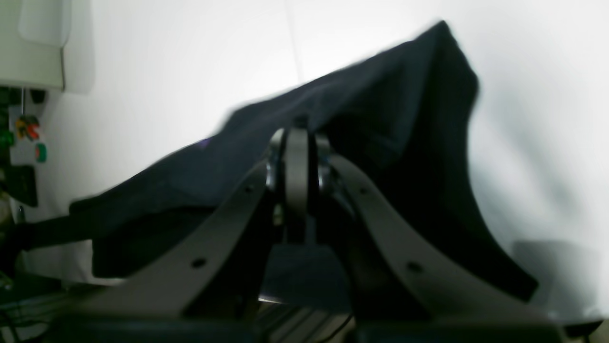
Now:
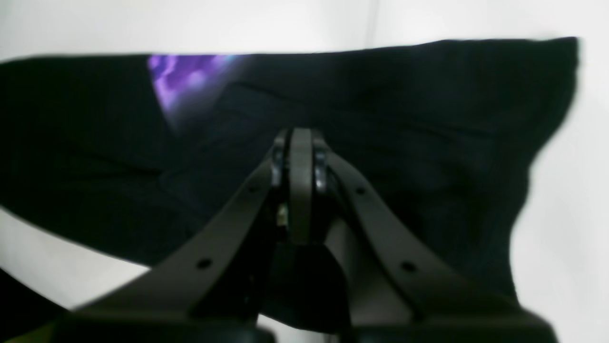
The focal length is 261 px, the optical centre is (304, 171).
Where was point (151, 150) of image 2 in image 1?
[200, 156]
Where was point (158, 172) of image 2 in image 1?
[207, 168]
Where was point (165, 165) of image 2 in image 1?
[209, 162]
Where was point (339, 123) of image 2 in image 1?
[299, 92]
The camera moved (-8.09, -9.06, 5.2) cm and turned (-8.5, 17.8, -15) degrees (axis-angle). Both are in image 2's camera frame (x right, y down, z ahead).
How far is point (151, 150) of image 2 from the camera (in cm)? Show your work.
Match in image 1: (200, 156)
Lens distortion: small
With the camera's turn undone = (200, 156) rotated by (8.5, -17.8, 15) degrees = (100, 64)
Shift in y = 64 - 150 = -86 px
Pixels from centre = 64 - 171 = -107 px
Depth = (focal length * move down - pixels from centre * move ahead) / shift = (261 * (-9.06) - (-107) * 5.2) / (-86) = (-2364.66 - (-556.4)) / (-86) = -1808.26 / (-86) = 21.0 cm
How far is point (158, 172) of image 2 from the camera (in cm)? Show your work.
Match in image 1: (207, 168)
Lens distortion: small
With the camera's turn undone = (207, 168) rotated by (8.5, -17.8, 15) degrees = (107, 82)
Shift in y = 82 - 172 = -90 px
Pixels from centre = 82 - 171 = -89 px
Depth = (focal length * move down - pixels from centre * move ahead) / shift = (261 * (-9.06) - (-89) * 5.2) / (-90) = (-2364.66 - (-462.8)) / (-90) = -1901.86 / (-90) = 21.1 cm
